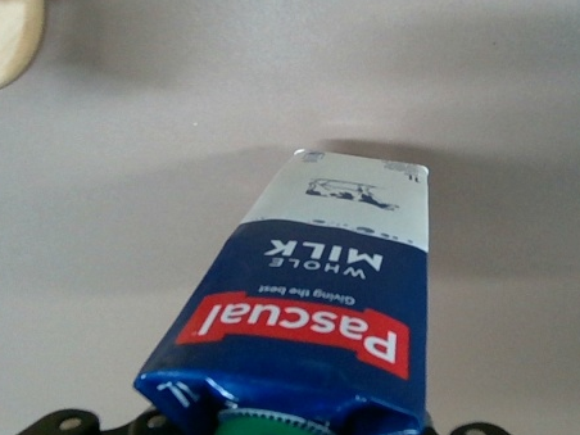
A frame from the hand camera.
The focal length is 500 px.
[request] If you measured straight from the carton seen at (320, 293) to pixel (49, 407) with a ruler, what would you get? [centimeters] No need to be exact. Reply in plain English.
[reply] The Euclidean distance from the carton seen at (320, 293) to pixel (49, 407) measures 40cm.
[request] Estimate how far from the lens the carton seen at (320, 293) is. [centimeters] No need to be exact. Reply in plain English.
[reply] Looking through the camera, the carton seen at (320, 293) is about 12cm away.
[request] How far does pixel (332, 68) sit from pixel (71, 9)? [centimeters] No need to be exact. Reply in plain English.
[reply] The distance separating pixel (71, 9) and pixel (332, 68) is roughly 17cm.
[request] For this image, is the camera closer to pixel (49, 407) or not, when compared with pixel (332, 68)? (yes/no)
[reply] No.
[request] Which object, pixel (309, 425) or pixel (105, 196), has more distance to the camera? Reply in plain English.
[reply] Between pixel (309, 425) and pixel (105, 196), the object deeper in the scene is pixel (105, 196).
